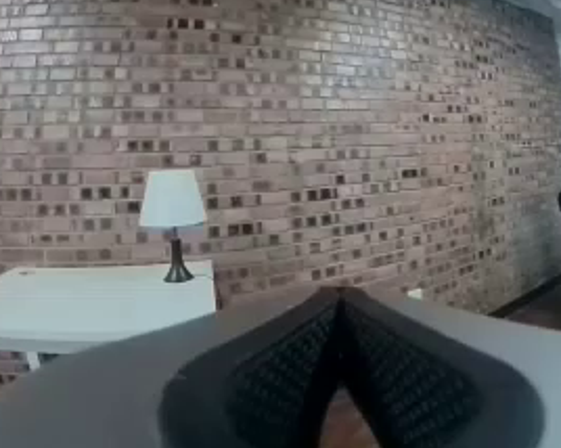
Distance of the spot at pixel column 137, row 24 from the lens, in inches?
About 45.4 inches from the camera.
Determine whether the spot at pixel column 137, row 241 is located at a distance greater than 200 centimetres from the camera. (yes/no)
no
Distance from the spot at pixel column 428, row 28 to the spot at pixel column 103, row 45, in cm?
Around 176.7 centimetres.
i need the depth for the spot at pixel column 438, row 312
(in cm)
9.1 centimetres, roughly.
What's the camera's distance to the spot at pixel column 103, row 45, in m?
Roughly 1.136 metres.
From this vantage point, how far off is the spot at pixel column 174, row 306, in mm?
The camera is 869 millimetres from the spot at pixel column 174, row 306.
